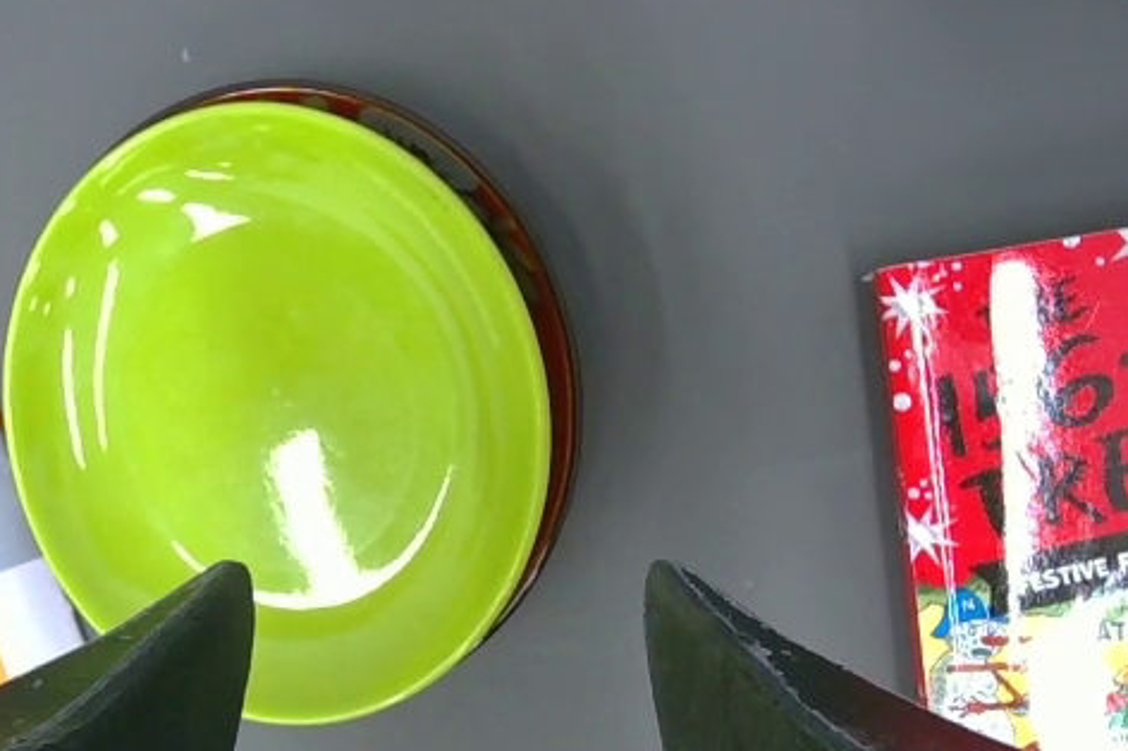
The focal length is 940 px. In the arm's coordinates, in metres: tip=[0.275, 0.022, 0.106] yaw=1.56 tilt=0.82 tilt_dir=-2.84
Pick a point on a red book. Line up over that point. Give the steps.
Red book: pixel (1081, 493)
Going straight down, the gripper lands at: (539, 515)
Gap right in the image ≈ 0.109 m
Gap up in the image ≈ 0.009 m
Image right, in the arm's axes = (cos(yaw), sin(yaw)) = (cos(1.56), sin(1.56)) = (0.011, 1.000)
Image up, in the arm's axes = (-sin(yaw), cos(yaw)) = (-1.000, 0.011)
Move = gap right · image right + gap up · image up = 0.109 · (0.011, 1.000) + 0.009 · (-1.000, 0.011) = (-0.008, 0.109) m
Target = tip + move = (0.275, 0.022) + (-0.008, 0.109) = (0.267, 0.131) m
Distance to move = √((-0.008)² + 0.109²) = 0.109 m
Lined up before moving (within 0.02 m)? 0.109 ≥ 0.02, so no
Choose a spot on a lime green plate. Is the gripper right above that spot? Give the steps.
Lime green plate: pixel (283, 410)
Going straight down, the gripper lands at: (539, 515)
Gap right in the image ≈ -0.071 m
Gap up in the image ≈ 0.020 m
Image right, in the arm's axes = (cos(yaw), sin(yaw)) = (cos(1.56), sin(1.56)) = (0.011, 1.000)
Image up, in the arm's axes = (-sin(yaw), cos(yaw)) = (-1.000, 0.011)
Move = gap right · image right + gap up · image up = -0.071 · (0.011, 1.000) + 0.020 · (-1.000, 0.011) = (-0.021, -0.071) m
Target = tip + move = (0.275, 0.022) + (-0.021, -0.071) = (0.254, -0.049) m
Distance to move = √((-0.021)² + (-0.071)²) = 0.074 m
Lined up (within 0.02 m)? 0.074 ≥ 0.02, so no
